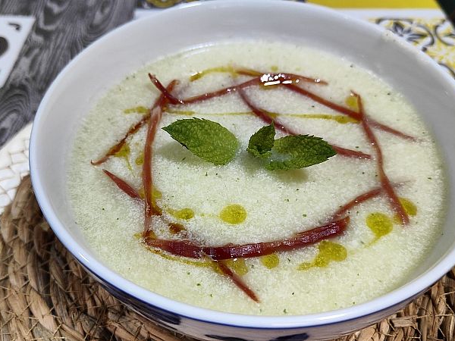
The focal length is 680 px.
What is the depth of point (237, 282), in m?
0.21
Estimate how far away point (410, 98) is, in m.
0.27
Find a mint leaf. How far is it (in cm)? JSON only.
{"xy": [205, 139], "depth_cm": 24.0}
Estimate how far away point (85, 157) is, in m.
0.25
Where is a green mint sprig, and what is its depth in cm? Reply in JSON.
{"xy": [258, 146], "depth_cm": 24.3}
